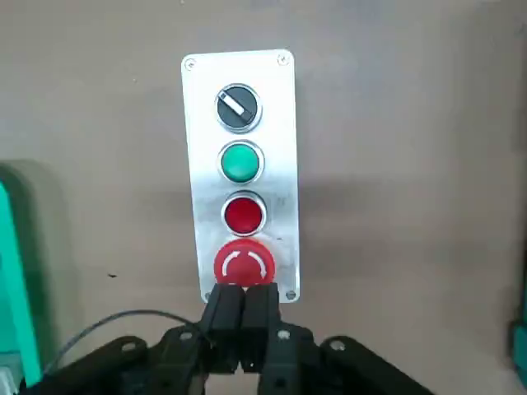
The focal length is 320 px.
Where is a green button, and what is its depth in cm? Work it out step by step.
Location: (240, 164)
Opposite edges: (240, 144), (240, 182)
Size in pixels = 182 - 144 = 38 px
Actual size ≈ 2.3 cm
Depth = focal length * actual size / size in pixels = 320 * 2.3 / 38 = 19.4 cm
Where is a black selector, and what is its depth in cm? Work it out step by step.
Location: (236, 100)
Opposite edges: (237, 85), (237, 132)
Size in pixels = 132 - 85 = 47 px
Actual size ≈ 2.7 cm
Depth = focal length * actual size / size in pixels = 320 * 2.7 / 47 = 18.4 cm
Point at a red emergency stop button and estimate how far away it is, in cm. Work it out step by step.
Location: (244, 263)
Opposite edges: (214, 262), (274, 262)
Size in pixels = 274 - 214 = 60 px
Actual size ≈ 3.7 cm
Depth = focal length * actual size / size in pixels = 320 * 3.7 / 60 = 19.7 cm
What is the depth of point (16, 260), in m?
0.274
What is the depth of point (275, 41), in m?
0.254
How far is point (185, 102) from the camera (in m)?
0.202
